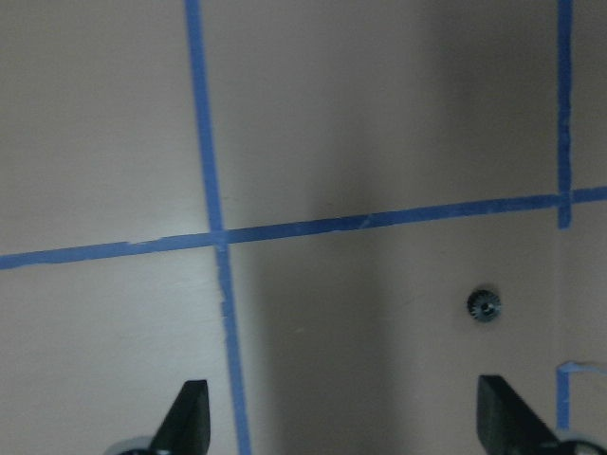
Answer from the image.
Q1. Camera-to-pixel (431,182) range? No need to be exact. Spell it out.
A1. twenty-seven centimetres

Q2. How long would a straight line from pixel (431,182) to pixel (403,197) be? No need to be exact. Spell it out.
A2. two centimetres

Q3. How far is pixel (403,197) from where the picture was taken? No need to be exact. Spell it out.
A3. twenty-seven centimetres

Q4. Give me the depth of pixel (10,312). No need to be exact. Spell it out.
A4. twenty-eight centimetres

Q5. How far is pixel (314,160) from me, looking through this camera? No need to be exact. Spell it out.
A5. twenty-seven centimetres

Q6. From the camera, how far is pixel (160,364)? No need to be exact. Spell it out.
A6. twenty-nine centimetres

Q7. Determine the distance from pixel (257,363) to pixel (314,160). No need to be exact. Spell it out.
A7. fourteen centimetres

